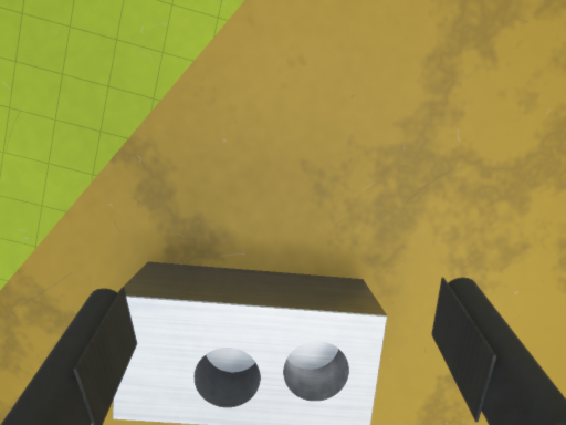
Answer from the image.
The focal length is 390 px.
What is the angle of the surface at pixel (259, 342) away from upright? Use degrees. 90°
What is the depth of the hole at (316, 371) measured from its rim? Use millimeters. 26 millimetres
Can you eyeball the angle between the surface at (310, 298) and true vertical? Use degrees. 0°
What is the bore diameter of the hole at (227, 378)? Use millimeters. 30 millimetres
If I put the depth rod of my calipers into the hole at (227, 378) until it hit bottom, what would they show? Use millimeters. 28 millimetres
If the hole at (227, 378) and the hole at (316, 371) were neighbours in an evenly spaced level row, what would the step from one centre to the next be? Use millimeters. 41 millimetres
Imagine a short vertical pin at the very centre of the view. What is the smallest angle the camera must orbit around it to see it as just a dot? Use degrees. 11°
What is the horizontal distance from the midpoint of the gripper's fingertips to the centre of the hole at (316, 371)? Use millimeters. 53 millimetres
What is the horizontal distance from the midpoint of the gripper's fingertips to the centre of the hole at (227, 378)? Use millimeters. 58 millimetres
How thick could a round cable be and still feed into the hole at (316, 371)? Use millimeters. 30 millimetres
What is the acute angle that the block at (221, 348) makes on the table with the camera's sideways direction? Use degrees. 5°
